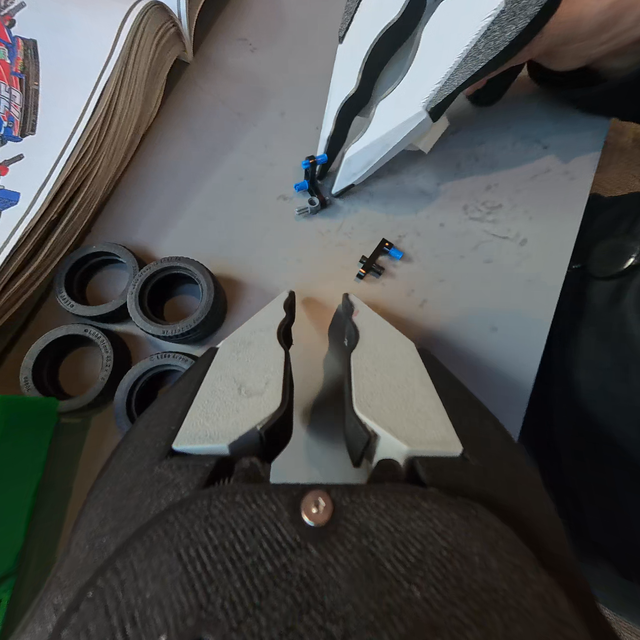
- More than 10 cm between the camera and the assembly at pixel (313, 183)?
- Yep.
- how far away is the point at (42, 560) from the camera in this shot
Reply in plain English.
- Relative to the camera, the point at (42, 560) sits at a depth of 12.0 cm.
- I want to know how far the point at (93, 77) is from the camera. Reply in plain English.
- Seen from the camera, the point at (93, 77) lies at a depth of 14.6 cm.
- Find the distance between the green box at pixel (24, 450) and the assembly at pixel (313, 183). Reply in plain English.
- The real-world distance between the green box at pixel (24, 450) and the assembly at pixel (313, 183) is approximately 18.5 cm.
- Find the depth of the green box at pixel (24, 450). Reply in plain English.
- In camera coordinates, the green box at pixel (24, 450) has a depth of 10.1 cm.
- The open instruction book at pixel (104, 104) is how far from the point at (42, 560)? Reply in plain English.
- A string stretched from the point at (42, 560) to the open instruction book at pixel (104, 104) would measure 22.8 cm.
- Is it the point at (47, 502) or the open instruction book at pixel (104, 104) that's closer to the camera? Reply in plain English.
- Of the open instruction book at pixel (104, 104) and the point at (47, 502), the one nearer the lens is the point at (47, 502).
